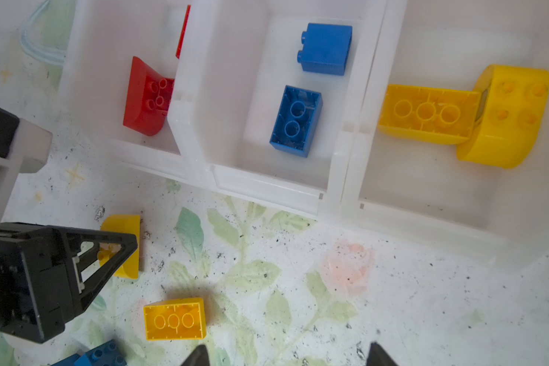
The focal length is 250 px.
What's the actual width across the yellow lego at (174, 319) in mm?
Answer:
36
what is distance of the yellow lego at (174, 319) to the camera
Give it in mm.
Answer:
240
